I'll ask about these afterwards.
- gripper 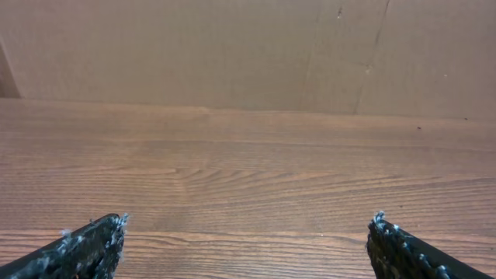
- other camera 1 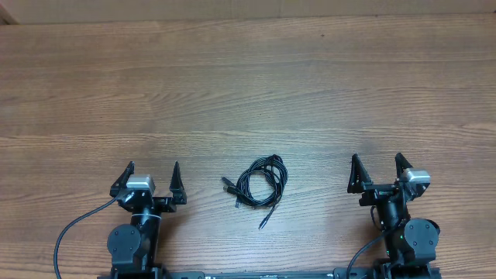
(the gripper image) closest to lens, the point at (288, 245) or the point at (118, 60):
The point at (288, 245)
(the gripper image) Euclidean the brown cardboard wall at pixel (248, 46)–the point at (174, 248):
43.1 cm
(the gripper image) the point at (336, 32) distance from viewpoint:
54.4 cm
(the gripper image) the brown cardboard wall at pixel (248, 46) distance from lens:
55.2 cm
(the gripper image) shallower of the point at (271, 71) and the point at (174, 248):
The point at (174, 248)
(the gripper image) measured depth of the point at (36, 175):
36.3 cm
